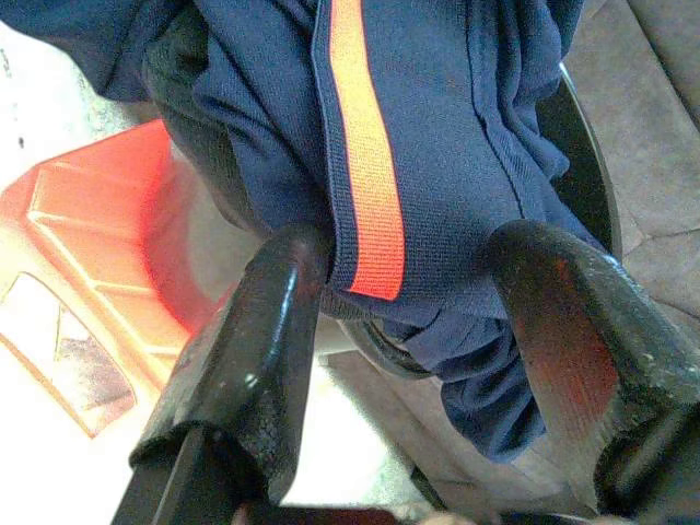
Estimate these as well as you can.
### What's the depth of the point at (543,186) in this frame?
15.8 cm

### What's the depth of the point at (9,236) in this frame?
33.7 cm

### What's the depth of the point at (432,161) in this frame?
11.4 cm

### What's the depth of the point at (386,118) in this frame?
11.2 cm

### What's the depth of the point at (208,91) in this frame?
10.3 cm

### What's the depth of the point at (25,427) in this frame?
61.7 cm

